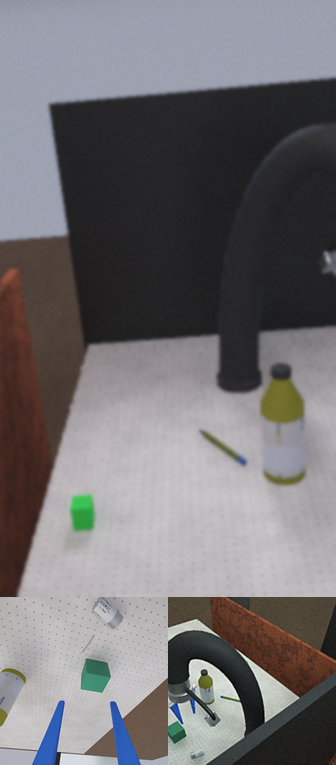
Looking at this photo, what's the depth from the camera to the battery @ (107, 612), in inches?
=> 7.3
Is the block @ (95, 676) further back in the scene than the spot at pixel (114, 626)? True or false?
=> True
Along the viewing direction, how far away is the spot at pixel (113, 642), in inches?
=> 9.8
